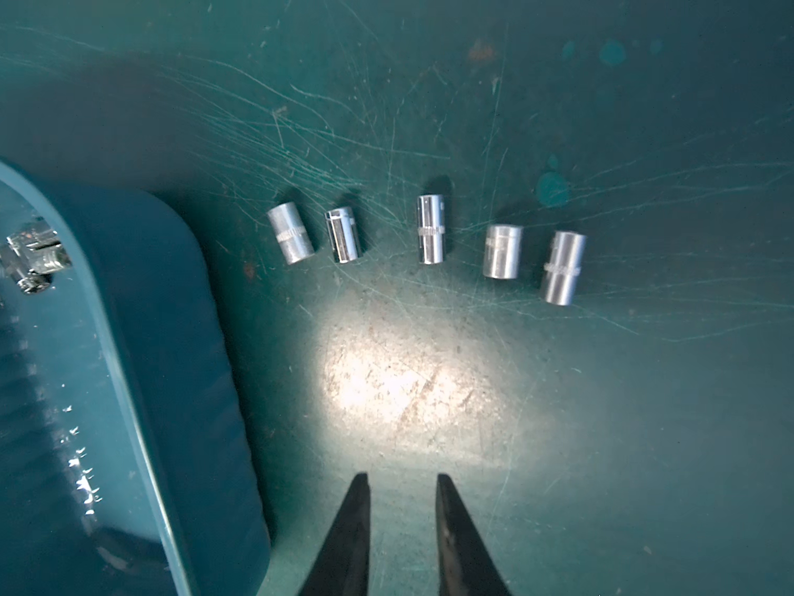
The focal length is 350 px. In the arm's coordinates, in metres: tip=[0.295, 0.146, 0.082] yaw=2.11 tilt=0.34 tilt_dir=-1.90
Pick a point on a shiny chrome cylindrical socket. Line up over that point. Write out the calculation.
Shiny chrome cylindrical socket: at (561, 266)
Where the gripper would land: (428, 391)
Error right in the image: about 0.049 m
Error up in the image: about 0.057 m
Image right, in the arm's axes = (cos(yaw), sin(yaw)) = (cos(2.11), sin(2.11)) = (-0.513, 0.858)
Image up, in the arm's axes = (-sin(yaw), cos(yaw)) = (-0.858, -0.513)
Move = error right * image right + error up * image up = 0.049 * (-0.513, 0.858) + 0.057 * (-0.858, -0.513) = (-0.074, 0.013) m
Goal = tip + move = (0.295, 0.146) + (-0.074, 0.013) = (0.221, 0.159) m
Length of the move = sqrt((-0.074)^2 + 0.013^2) = 0.075 m
Lined up before the move (within 0.02 m)? 0.075 >= 0.02, so no
